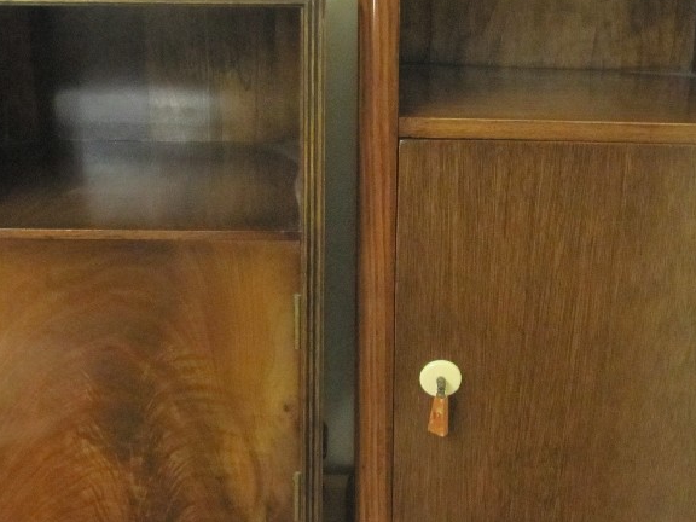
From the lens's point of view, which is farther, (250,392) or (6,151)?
(6,151)

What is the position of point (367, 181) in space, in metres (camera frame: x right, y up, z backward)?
(0.02, 0.08, -0.89)

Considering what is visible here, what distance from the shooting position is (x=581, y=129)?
2.84 feet

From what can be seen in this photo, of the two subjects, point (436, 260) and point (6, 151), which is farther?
point (6, 151)

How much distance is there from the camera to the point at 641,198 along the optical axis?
2.89ft

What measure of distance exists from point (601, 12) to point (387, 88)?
419 mm

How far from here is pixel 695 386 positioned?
95cm

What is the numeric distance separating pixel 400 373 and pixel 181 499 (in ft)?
0.86

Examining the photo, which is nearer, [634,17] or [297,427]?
[297,427]

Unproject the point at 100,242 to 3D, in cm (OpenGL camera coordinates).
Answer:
(-23, 2, -89)

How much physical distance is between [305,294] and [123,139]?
0.45 m

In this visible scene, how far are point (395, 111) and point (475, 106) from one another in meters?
0.11

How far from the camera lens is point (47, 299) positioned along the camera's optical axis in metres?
0.91

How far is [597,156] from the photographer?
34.3 inches

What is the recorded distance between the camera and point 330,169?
1.28 meters

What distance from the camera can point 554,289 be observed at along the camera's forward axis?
916 mm

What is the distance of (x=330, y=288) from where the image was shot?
4.37 feet

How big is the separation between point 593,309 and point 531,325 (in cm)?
6

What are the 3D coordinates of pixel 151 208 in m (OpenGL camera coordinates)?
(-0.20, 0.05, -0.95)

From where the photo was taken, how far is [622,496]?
99 cm

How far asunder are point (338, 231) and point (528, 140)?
0.47 metres
